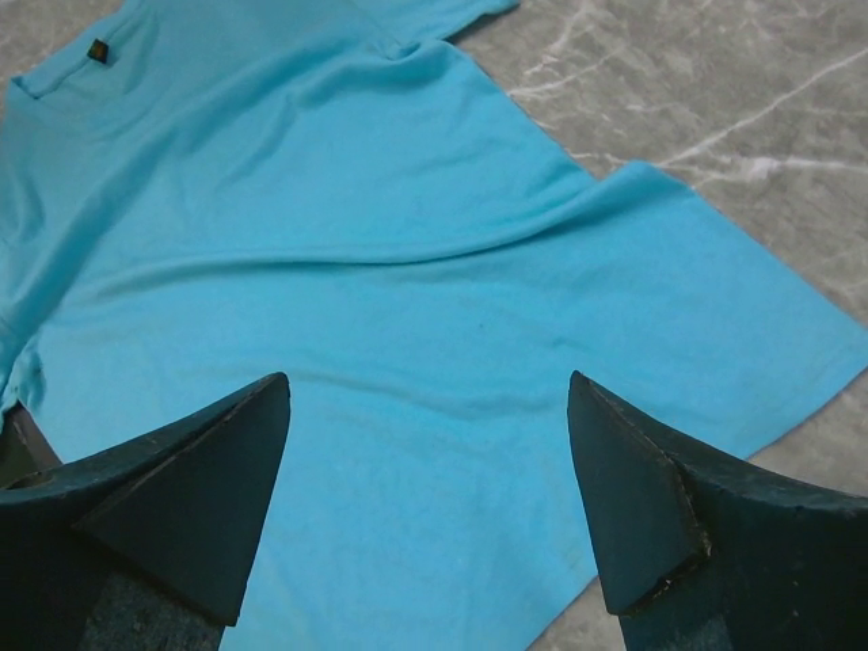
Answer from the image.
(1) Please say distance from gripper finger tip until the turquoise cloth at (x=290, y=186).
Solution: 27.2 cm.
